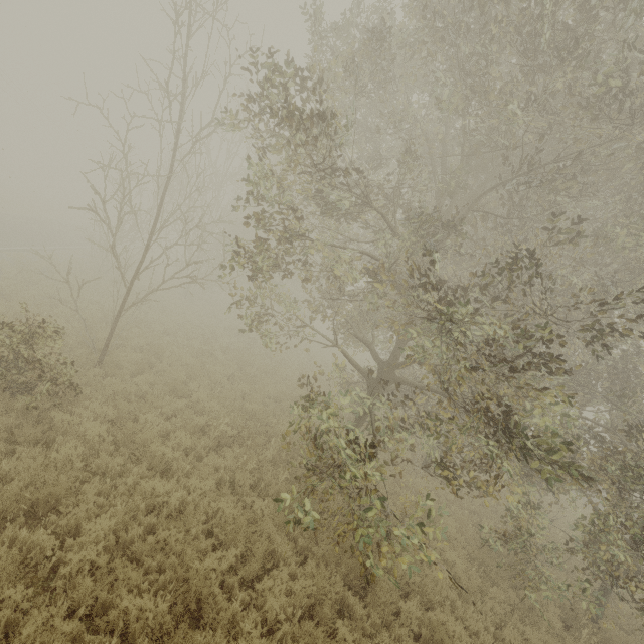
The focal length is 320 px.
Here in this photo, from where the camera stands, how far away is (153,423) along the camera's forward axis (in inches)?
337

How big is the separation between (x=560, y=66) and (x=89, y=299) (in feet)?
62.4

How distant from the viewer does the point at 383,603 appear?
629cm

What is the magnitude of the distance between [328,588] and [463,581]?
393 cm

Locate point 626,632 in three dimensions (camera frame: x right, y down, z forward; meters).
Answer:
(8.25, 8.41, 8.73)

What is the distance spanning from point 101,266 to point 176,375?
14.5 meters

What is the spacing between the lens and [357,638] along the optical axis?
5527 millimetres

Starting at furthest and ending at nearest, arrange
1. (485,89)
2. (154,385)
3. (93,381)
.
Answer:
(154,385) > (93,381) > (485,89)

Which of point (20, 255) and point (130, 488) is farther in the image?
point (20, 255)

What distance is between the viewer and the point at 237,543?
6168 mm

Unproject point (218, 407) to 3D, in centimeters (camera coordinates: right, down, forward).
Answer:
(-344, 283, 1073)

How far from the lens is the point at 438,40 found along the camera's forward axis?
6973 millimetres

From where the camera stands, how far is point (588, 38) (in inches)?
236

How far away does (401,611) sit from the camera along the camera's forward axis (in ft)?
20.5

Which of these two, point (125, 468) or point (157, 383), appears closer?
point (125, 468)

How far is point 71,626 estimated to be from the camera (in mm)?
4051

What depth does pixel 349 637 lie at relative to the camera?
521 cm

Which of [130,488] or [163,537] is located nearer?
[163,537]

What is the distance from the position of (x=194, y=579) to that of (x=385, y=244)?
797cm

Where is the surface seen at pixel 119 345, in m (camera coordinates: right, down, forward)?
(-8.04, 0.94, 12.77)

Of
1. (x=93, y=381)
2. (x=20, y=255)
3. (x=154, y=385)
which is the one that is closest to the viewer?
(x=93, y=381)

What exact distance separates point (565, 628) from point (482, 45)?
13544mm
